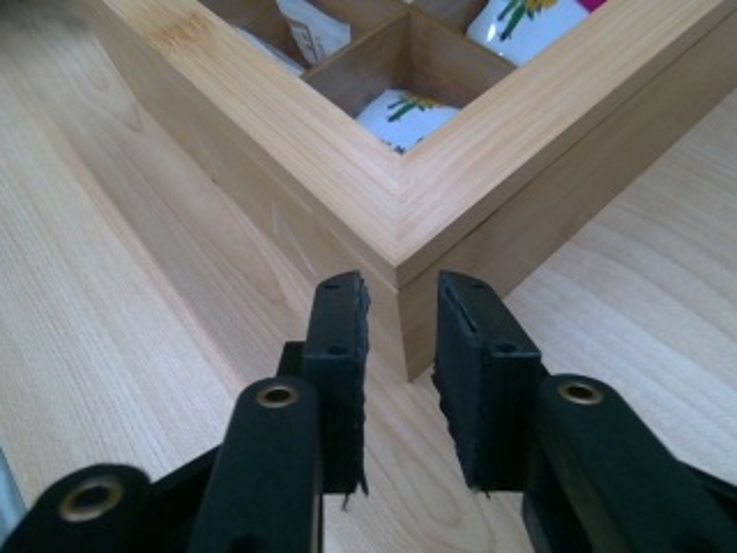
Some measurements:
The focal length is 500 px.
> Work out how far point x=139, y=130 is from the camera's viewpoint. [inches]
Around 10.6 inches.
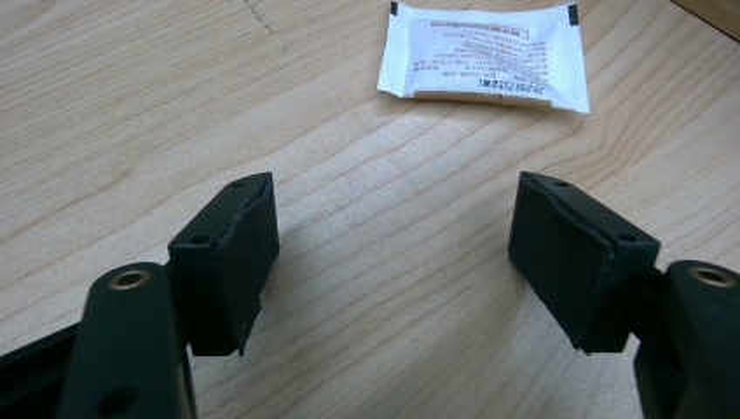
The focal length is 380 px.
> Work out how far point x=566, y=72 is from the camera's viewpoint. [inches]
Around 4.9 inches.
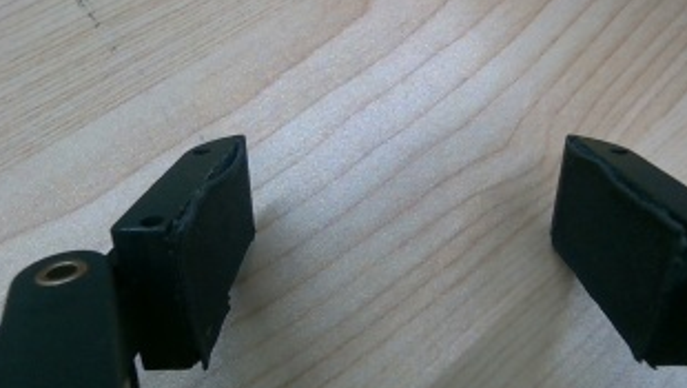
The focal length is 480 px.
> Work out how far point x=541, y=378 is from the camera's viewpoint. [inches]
Around 3.6 inches.
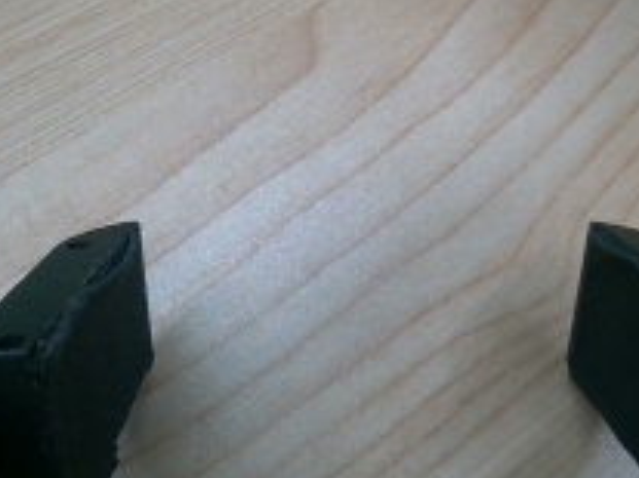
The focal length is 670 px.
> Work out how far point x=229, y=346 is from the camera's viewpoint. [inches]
Around 4.1 inches.
